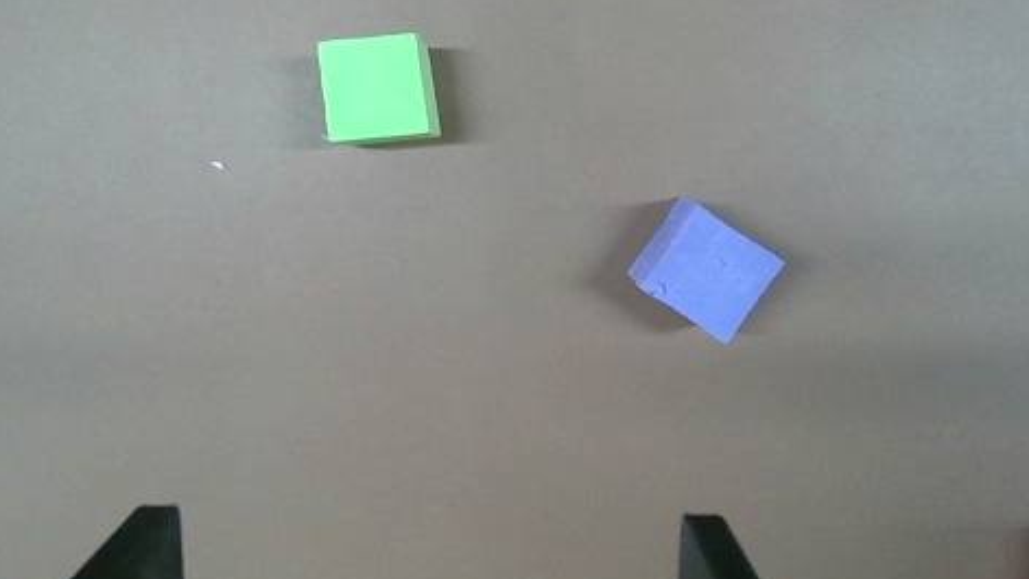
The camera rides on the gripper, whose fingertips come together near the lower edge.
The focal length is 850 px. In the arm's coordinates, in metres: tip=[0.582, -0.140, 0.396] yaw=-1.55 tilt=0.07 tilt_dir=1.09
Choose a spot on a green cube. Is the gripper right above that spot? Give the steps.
Green cube: pixel (379, 84)
Spot straight below the gripper: (509, 298)
Offset right in the image: about -0.071 m
Offset up in the image: about 0.135 m
Image right, in the arm's axes = (cos(yaw), sin(yaw)) = (cos(-1.55), sin(-1.55)) = (0.021, -1.000)
Image up, in the arm's axes = (-sin(yaw), cos(yaw)) = (1.000, 0.021)
Move = offset right * image right + offset up * image up = -0.071 * (0.021, -1.000) + 0.135 * (1.000, 0.021) = (0.134, 0.074) m
Target = tip + move = (0.582, -0.140) + (0.134, 0.074) = (0.716, -0.066) m
Distance to move = sqrt(0.134^2 + 0.074^2) = 0.153 m
Lined up (within 0.02 m)? 0.153 >= 0.02, so no
